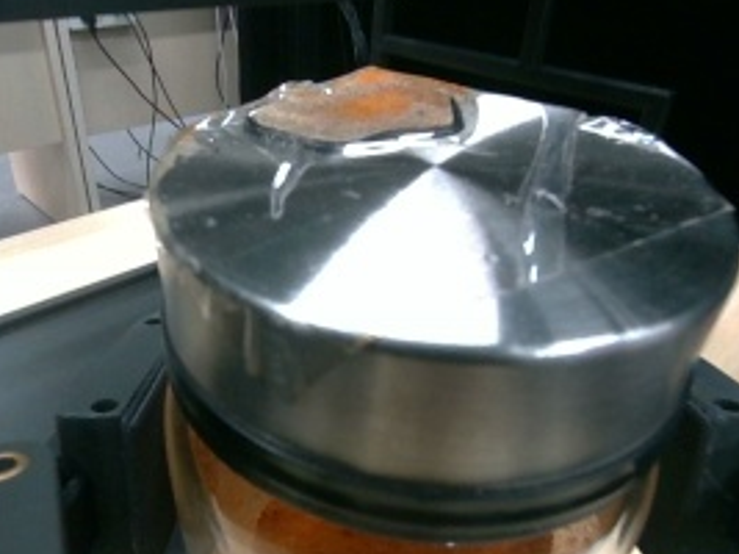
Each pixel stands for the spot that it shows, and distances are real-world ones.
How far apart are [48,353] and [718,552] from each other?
34.0 centimetres

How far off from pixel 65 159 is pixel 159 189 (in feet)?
5.90

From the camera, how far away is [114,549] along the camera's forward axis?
0.07m

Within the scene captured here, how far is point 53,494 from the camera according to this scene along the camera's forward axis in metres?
0.06

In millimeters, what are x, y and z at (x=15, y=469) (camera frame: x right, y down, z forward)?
(-39, 21, 63)

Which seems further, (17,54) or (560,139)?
(17,54)

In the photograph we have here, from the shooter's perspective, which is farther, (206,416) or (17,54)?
(17,54)

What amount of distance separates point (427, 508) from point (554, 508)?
14mm

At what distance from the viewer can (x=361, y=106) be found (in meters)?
0.09

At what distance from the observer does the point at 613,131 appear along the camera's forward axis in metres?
0.09

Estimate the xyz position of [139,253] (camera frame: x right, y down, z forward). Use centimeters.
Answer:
(-17.6, -1.8, 45.1)

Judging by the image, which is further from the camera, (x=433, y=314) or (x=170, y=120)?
(x=170, y=120)

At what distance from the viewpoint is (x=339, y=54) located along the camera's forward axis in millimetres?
1516

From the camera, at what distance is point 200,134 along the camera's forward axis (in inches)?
3.08

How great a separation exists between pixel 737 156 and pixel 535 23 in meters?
0.80

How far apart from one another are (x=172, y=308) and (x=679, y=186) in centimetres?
6.1

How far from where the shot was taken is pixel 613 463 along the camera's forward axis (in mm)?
63

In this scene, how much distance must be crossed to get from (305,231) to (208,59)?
6.277 ft

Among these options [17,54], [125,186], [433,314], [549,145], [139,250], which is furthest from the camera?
[125,186]

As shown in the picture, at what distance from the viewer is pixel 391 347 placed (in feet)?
0.16

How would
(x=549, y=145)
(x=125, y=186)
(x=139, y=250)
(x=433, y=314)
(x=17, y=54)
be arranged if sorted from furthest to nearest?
(x=125, y=186), (x=17, y=54), (x=139, y=250), (x=549, y=145), (x=433, y=314)

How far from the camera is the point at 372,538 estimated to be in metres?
0.06

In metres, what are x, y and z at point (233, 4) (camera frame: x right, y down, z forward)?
(-0.074, -0.147, 0.326)
